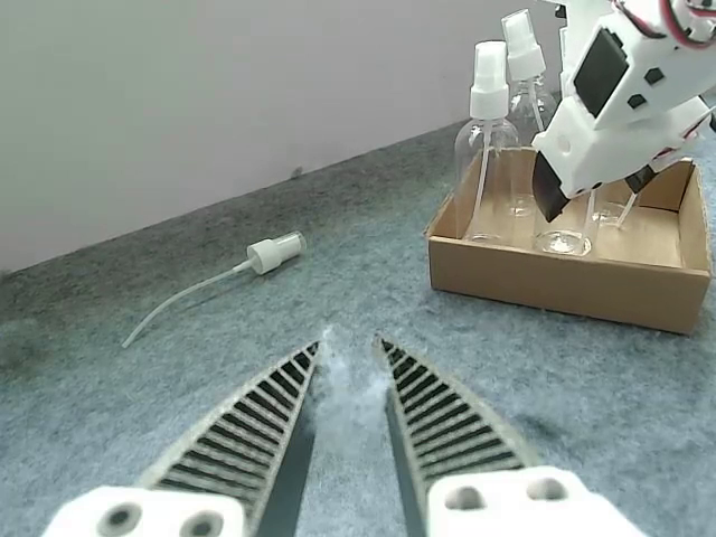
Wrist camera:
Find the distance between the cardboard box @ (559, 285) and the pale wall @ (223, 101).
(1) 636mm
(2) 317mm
2
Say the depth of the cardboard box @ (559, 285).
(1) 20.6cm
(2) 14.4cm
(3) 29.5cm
3
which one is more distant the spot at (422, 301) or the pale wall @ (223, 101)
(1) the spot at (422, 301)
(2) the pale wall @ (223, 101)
2
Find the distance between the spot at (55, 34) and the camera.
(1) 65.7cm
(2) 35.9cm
2
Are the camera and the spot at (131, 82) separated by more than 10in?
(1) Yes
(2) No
1
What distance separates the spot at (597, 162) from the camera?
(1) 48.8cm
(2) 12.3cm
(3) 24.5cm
3
